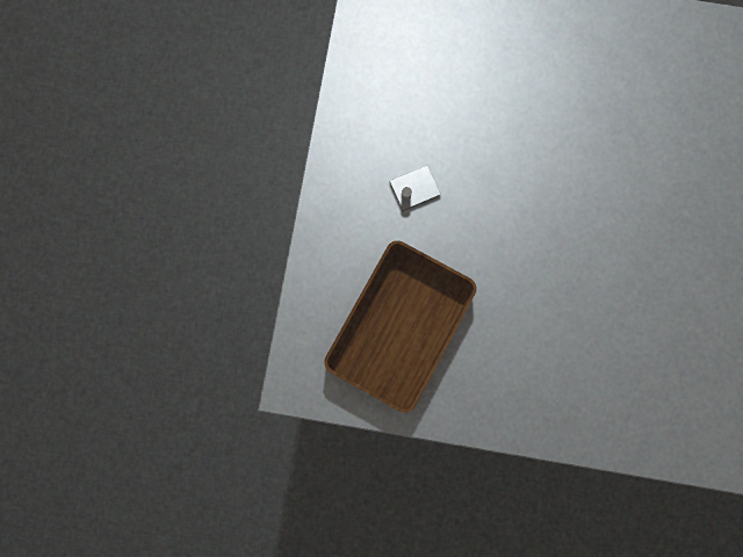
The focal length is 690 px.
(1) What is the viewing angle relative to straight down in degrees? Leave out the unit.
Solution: 9
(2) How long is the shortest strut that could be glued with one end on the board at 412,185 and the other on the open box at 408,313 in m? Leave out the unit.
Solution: 0.053
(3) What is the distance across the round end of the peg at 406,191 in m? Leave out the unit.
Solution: 0.015
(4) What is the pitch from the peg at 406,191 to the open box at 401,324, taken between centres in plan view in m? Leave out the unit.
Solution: 0.190
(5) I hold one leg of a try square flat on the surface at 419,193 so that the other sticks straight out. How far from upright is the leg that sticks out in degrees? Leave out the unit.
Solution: 0
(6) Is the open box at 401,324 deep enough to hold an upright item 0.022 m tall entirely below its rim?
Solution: yes
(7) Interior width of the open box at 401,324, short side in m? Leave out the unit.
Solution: 0.128
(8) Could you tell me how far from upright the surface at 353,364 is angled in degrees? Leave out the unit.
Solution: 90
